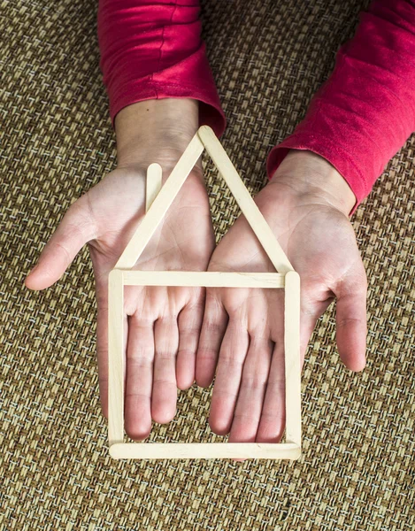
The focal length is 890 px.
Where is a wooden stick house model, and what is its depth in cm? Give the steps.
Position in the image: (203, 280)
Opposite edges: (195, 134), (211, 457)
Size in pixels = √((211 − 195)² + (457 − 134)²) = 323 px
True size ≈ 19.8 cm
Distance = focal length × true size / size in pixels = 890 × 19.8 / 323 = 54.6 cm
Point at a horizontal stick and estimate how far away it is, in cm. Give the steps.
Position in the image: (203, 451)
Opposite edges: (110, 451), (299, 451)
Size in pixels = 299 − 110 = 189 px
True size ≈ 11.3 cm
Distance = focal length × true size / size in pixels = 890 × 11.3 / 189 = 53.2 cm
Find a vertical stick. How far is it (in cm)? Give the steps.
Position in the image: (293, 359)
Opposite edges: (291, 271), (298, 446)
Size in pixels = √((298 − 291)² + (446 − 271)²) = 175 px
True size ≈ 10.6 cm
Distance = focal length × true size / size in pixels = 890 × 10.6 / 175 = 53.9 cm
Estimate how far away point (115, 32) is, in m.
0.647
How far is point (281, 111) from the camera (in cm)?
67.0
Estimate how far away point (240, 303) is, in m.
0.563
